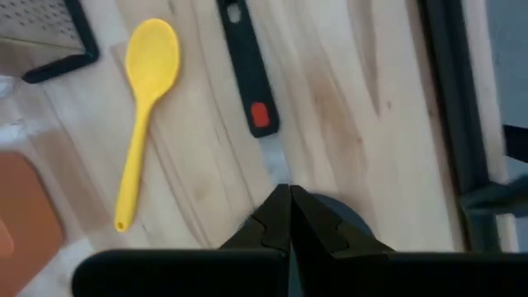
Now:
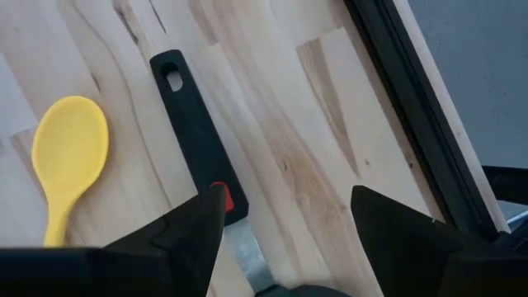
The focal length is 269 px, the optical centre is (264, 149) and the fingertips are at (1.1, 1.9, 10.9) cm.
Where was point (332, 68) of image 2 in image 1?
[375, 10]
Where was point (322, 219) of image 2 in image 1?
[339, 146]
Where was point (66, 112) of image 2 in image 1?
[150, 31]
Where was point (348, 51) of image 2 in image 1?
out of view
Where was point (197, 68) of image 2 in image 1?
[255, 4]
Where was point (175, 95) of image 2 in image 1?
[232, 25]
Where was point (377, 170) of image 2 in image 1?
[397, 113]
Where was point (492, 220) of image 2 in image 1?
[488, 173]
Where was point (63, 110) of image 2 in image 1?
[147, 29]
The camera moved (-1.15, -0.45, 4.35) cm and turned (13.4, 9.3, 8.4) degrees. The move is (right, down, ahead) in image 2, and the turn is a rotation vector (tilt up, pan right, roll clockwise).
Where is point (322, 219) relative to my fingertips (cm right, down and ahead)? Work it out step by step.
Same point in image 1: (339, 146)
Lens distortion: small
With the camera's turn undone = (339, 146) rotated by (-13.4, -9.3, -8.4) degrees = (298, 201)
Shift in x = 298 - 322 = -24 px
Pixels from centre = 298 - 264 = 34 px
Depth = (focal length * move right - pixels from centre * move ahead) / shift = (269 * (-1.15) - 34 * 4.35) / (-24) = (-309.35 - 147.9) / (-24) = -457.25 / (-24) = 19.1 cm
Right of the camera = (x - centre x) * depth / focal length = (322 - 264) * 19.1 / 269 = 4.1 cm
Down from the camera = (y - centre y) * depth / focal length = (219 - 149) * 19.1 / 269 = 5.0 cm
From the fingertips = (right, down, depth) - fingertips = (4.1, 5.0, 19.1) - (1.1, 1.9, 10.9) = (3.0, 3.1, 8.2) cm
Would the fingertips close on that exact spot? no
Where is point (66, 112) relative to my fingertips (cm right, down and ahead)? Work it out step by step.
Same point in image 1: (150, 31)
Lens distortion: small
With the camera's turn undone = (150, 31) rotated by (-13.4, -9.3, -8.4) degrees = (92, 114)
Shift in x = 92 - 66 = 26 px
Pixels from centre = 92 - 264 = -172 px
Depth = (focal length * move right - pixels from centre * move ahead) / shift = (269 * (-1.15) - (-172) * 4.35) / 26 = (-309.35 - (-748.2)) / 26 = 438.85 / 26 = 16.9 cm
Right of the camera: about -12.6 cm
Down from the camera: about -2.4 cm
From the fingertips = (right, down, depth) - fingertips = (-12.6, -2.4, 16.9) - (1.1, 1.9, 10.9) = (-13.7, -4.3, 6.0) cm
Would the fingertips close on that exact spot? no
